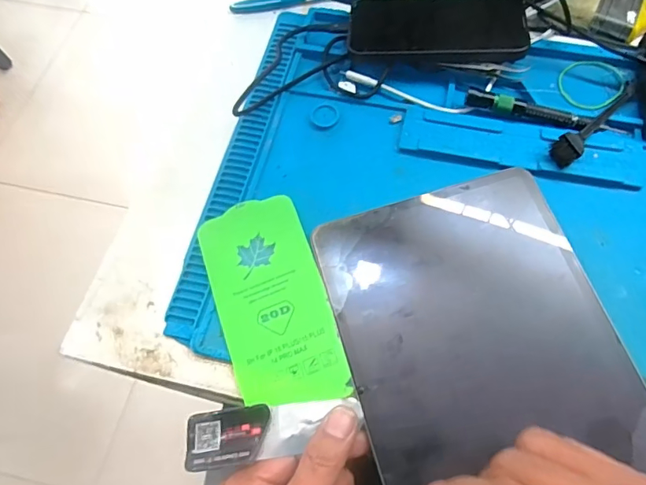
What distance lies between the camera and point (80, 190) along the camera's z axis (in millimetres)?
1251

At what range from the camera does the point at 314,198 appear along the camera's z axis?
379 millimetres

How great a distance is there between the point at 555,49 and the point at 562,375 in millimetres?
284

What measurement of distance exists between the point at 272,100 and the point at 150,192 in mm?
902

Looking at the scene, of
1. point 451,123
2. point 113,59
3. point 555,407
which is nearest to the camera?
point 555,407

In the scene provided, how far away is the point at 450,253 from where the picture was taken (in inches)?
13.53

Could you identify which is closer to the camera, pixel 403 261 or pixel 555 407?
pixel 555 407

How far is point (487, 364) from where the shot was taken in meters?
0.31

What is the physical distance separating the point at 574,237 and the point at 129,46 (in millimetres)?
1430

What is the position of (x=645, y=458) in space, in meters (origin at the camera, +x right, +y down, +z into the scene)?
(0.192, 0.129, 0.275)

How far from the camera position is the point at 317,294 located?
0.34m

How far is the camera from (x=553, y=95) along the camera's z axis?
15.41 inches

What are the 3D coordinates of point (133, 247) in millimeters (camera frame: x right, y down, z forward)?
(-141, 4, 384)

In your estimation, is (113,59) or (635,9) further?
(113,59)

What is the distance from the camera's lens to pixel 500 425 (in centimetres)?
29.2

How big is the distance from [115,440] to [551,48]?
1042 millimetres

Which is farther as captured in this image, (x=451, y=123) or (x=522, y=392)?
(x=451, y=123)

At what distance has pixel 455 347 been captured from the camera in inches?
12.34

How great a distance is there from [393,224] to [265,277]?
0.10 m

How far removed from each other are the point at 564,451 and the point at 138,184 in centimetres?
119.6

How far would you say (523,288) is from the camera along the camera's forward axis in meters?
0.33

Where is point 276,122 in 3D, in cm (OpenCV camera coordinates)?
(-3.7, -10.0, 40.9)

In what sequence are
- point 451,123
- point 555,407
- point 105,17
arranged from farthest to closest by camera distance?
1. point 105,17
2. point 451,123
3. point 555,407
